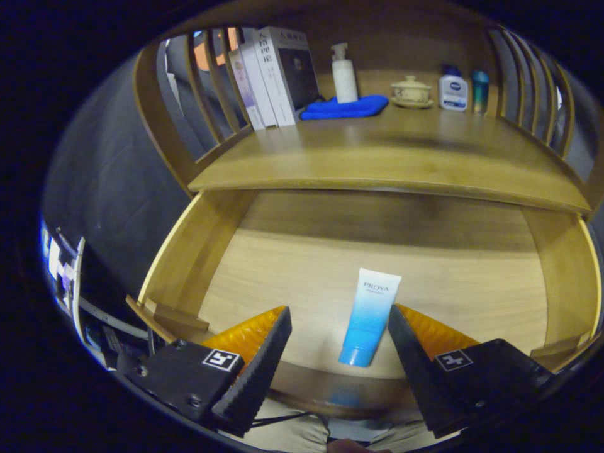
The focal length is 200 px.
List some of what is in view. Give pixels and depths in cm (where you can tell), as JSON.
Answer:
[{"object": "drawer", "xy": [439, 277], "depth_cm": 17.9}, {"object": "lidded cup", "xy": [411, 92], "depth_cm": 24.1}, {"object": "blue cloth", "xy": [345, 108], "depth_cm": 28.0}, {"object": "pump bottle", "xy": [344, 74]}, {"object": "countertop", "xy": [389, 157], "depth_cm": 16.3}]

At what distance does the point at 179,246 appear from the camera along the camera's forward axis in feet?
0.739

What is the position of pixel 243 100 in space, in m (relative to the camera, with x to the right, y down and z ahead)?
(-0.126, -0.266, 0.294)

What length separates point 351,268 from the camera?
226 millimetres

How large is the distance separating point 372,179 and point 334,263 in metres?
0.132

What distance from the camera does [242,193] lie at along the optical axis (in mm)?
332

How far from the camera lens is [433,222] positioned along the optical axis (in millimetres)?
228

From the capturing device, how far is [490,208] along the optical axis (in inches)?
8.05

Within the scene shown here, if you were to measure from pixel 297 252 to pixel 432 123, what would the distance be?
0.290 meters

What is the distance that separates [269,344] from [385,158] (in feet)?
0.611

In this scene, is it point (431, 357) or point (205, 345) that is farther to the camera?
point (205, 345)

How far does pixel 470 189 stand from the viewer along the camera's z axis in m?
0.113

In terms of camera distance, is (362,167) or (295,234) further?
(295,234)

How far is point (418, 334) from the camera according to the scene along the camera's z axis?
0.084 m

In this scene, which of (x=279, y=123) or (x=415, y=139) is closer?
(x=415, y=139)

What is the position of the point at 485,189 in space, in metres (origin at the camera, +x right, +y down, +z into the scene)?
(0.140, -0.035, 0.107)

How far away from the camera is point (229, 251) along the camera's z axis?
31.0 centimetres

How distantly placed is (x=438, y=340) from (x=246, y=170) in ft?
0.807
